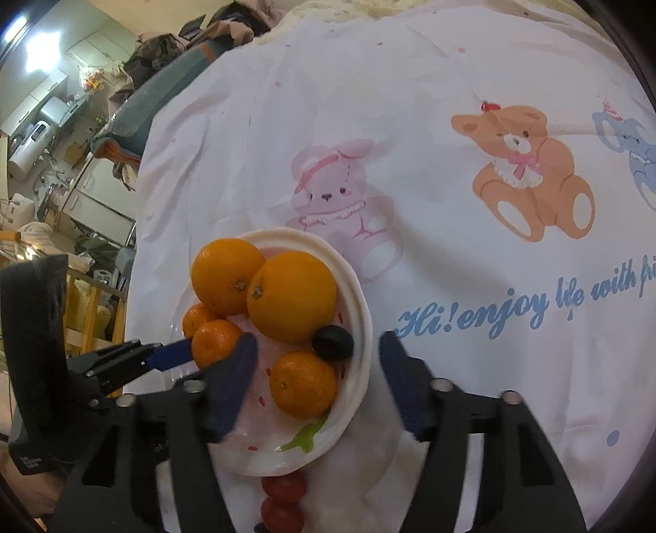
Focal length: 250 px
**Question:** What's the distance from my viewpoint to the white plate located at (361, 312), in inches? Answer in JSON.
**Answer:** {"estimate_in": 5.8}

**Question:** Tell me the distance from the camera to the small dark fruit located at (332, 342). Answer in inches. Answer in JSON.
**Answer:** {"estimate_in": 5.6}

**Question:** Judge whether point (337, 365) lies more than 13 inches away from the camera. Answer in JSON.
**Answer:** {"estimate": false}

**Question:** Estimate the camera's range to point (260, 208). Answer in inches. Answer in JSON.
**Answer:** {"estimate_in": 9.4}

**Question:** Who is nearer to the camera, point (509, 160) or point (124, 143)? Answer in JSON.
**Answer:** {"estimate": "point (509, 160)"}

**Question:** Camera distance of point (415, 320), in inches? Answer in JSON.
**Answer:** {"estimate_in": 5.6}

